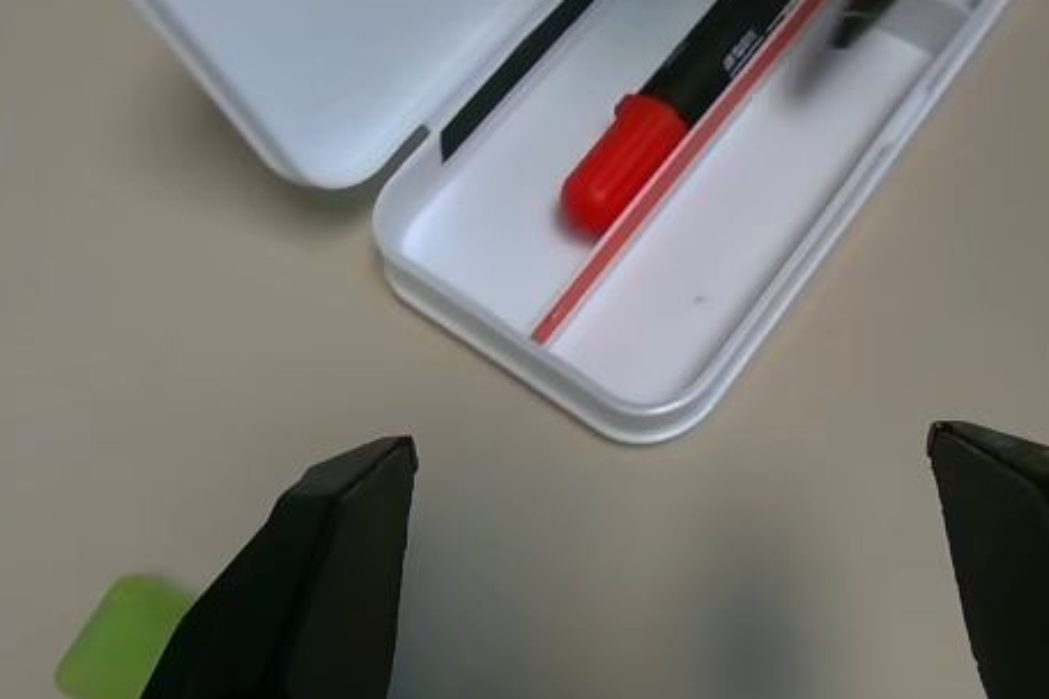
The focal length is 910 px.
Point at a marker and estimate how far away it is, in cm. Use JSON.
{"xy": [654, 120], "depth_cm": 20.9}
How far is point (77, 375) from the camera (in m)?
0.193
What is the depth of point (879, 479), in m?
0.193
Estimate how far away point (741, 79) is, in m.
0.220
